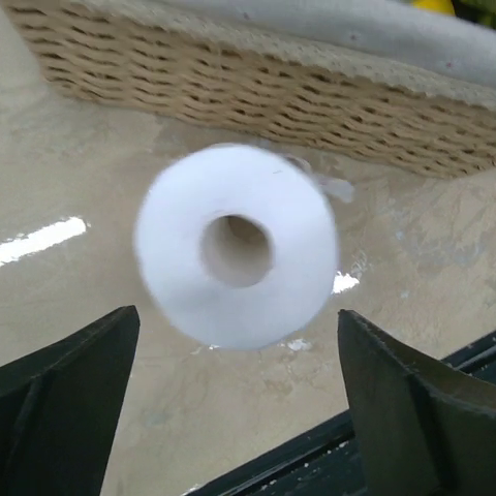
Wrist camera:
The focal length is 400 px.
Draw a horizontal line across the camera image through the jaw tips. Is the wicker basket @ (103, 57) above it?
yes
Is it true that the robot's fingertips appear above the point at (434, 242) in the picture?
no
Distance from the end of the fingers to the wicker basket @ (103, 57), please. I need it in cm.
18.5
